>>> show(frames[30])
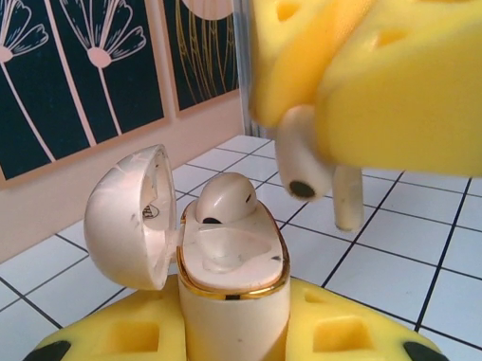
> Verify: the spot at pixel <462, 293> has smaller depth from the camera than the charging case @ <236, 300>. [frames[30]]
no
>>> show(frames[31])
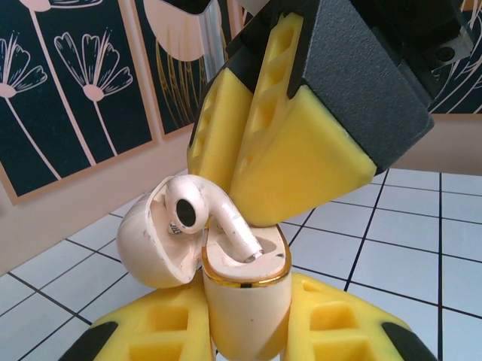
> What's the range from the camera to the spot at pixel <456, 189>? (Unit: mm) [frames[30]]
607 mm
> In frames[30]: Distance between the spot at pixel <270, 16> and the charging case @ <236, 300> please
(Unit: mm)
52 mm
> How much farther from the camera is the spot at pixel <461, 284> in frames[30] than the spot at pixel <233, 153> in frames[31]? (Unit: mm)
302 mm
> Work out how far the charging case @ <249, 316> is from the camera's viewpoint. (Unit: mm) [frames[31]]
66 mm
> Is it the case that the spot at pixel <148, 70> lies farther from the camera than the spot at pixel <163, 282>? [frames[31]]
yes
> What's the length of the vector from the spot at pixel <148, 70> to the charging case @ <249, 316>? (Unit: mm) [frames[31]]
720 mm
